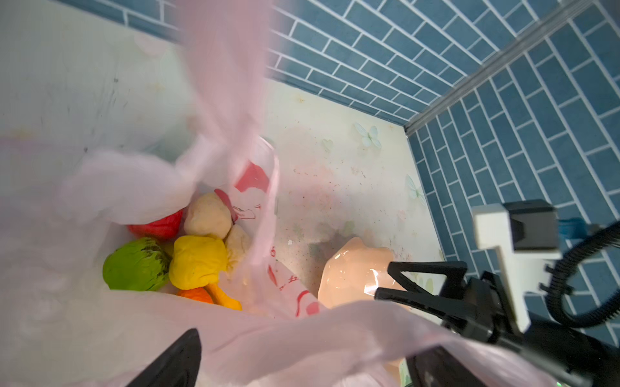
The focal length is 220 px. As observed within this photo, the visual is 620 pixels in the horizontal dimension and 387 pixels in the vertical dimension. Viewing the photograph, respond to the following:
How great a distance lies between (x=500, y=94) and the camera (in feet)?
2.097

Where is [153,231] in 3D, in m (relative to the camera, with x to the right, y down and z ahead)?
(-0.197, 0.025, 0.290)

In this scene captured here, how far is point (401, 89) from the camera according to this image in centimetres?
69.9

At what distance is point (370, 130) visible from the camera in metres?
0.720

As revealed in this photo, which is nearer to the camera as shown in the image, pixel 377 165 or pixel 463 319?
pixel 463 319

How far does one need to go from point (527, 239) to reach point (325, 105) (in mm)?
583

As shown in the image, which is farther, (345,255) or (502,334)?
(345,255)

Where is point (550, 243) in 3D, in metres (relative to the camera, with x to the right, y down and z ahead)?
(0.176, 0.020, 0.154)

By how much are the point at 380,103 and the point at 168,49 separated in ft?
2.031

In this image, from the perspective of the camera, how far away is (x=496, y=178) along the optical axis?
64.4 centimetres

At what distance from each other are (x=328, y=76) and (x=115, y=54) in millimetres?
476

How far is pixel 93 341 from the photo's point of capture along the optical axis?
0.891ft

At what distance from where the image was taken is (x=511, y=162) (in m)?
0.617

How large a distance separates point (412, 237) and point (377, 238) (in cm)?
15.2

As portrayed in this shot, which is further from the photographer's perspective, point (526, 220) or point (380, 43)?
point (380, 43)

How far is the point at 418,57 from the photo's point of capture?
23.68 inches

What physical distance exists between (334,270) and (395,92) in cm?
59.4

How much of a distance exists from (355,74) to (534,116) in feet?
1.591

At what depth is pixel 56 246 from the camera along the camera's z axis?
282mm

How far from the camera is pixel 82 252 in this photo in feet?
0.957

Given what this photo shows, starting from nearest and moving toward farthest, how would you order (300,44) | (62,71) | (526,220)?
(526,220) < (62,71) < (300,44)

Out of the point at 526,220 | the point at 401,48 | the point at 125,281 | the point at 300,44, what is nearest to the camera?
the point at 526,220

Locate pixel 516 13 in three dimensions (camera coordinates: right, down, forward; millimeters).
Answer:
(522, -452, 532)
